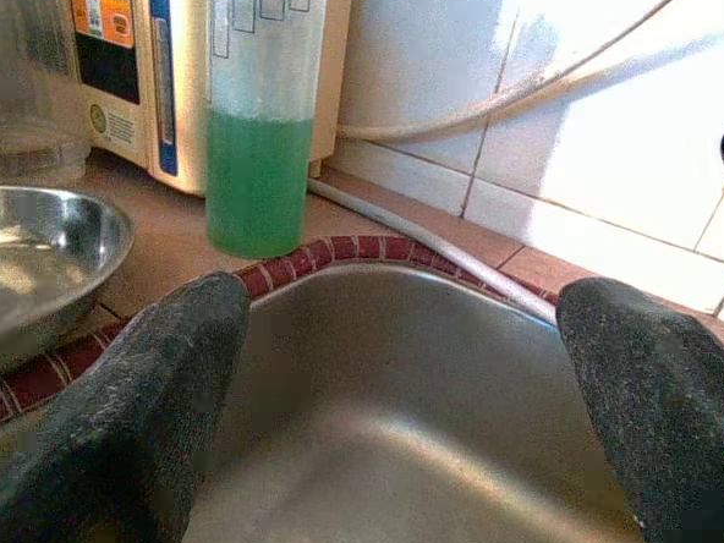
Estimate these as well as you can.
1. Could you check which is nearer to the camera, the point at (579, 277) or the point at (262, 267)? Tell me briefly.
It looks like the point at (262, 267) is nearer.
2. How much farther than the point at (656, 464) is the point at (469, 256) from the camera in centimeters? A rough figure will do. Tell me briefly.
About 27 centimeters.
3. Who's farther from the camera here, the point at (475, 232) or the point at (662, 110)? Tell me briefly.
The point at (475, 232) lies farther out.
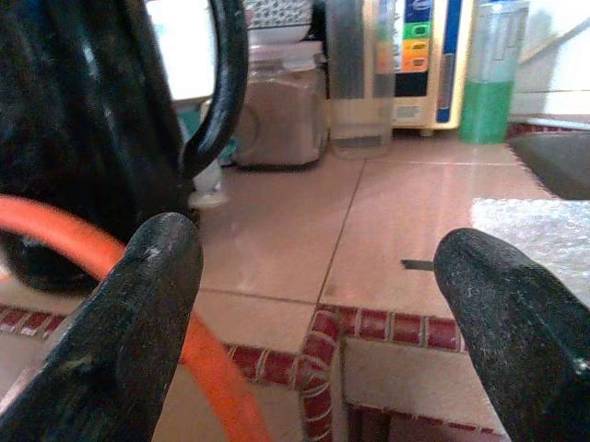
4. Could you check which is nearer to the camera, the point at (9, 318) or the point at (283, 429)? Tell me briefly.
It looks like the point at (283, 429) is nearer.
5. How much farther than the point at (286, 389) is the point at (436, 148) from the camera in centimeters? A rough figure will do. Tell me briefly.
About 32 centimeters.
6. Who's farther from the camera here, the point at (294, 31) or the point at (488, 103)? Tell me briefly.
The point at (488, 103) lies farther out.
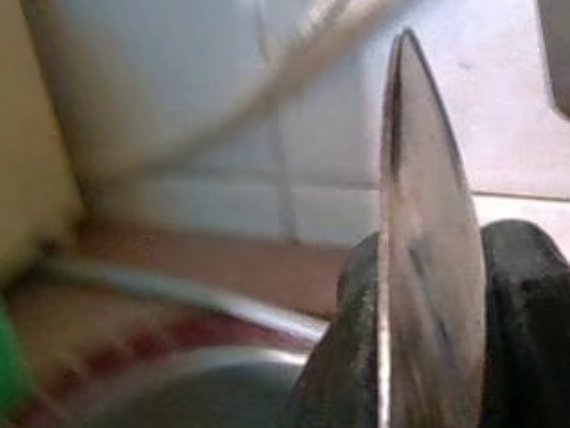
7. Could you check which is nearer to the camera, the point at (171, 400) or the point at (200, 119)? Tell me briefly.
It looks like the point at (171, 400) is nearer.
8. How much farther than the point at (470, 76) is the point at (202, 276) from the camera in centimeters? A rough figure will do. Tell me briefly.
About 7 centimeters.
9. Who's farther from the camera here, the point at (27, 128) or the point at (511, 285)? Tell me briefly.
The point at (27, 128) lies farther out.
